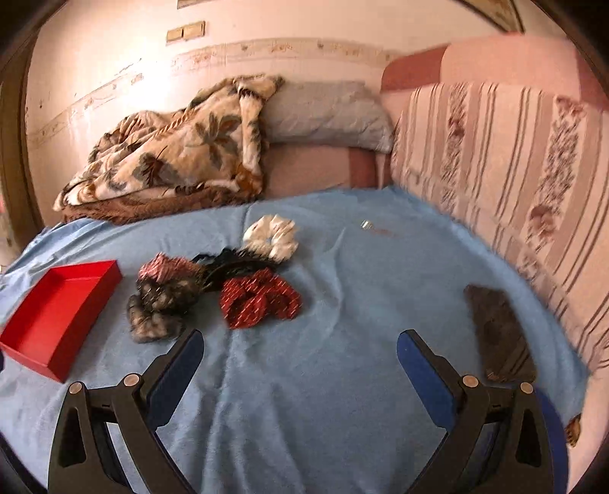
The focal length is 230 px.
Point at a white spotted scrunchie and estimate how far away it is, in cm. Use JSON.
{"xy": [269, 237], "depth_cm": 36.3}
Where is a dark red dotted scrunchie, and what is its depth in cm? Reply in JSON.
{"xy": [248, 299], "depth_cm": 25.8}
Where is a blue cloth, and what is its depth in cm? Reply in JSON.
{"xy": [307, 404], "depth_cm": 17.2}
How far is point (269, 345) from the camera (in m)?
0.23
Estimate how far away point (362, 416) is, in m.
0.16
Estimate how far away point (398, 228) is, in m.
0.44
